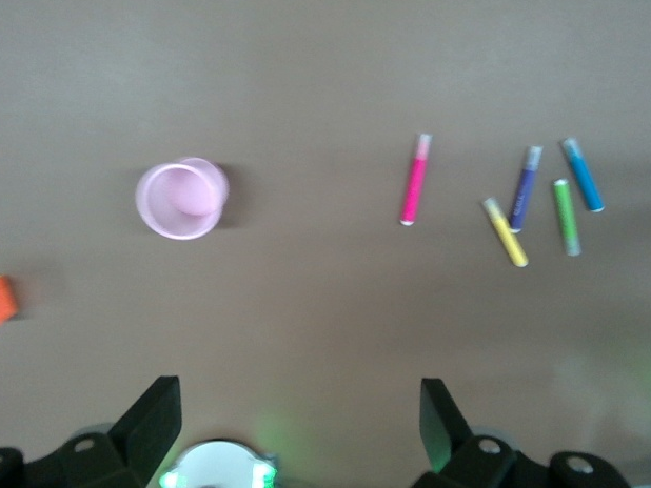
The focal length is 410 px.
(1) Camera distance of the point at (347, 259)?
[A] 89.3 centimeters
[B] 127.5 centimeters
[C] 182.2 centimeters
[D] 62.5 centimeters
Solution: [D] 62.5 centimeters
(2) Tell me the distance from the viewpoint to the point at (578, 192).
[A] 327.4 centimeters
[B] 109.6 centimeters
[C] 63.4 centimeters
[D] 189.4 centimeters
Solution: [C] 63.4 centimeters
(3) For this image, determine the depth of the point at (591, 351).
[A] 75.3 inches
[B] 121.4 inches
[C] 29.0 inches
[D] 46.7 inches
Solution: [C] 29.0 inches
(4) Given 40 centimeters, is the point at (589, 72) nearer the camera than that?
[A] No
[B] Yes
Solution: [A] No
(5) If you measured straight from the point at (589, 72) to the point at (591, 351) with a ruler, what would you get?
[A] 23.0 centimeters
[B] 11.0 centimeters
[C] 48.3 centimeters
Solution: [C] 48.3 centimeters
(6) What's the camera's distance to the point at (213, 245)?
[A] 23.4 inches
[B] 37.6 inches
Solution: [A] 23.4 inches
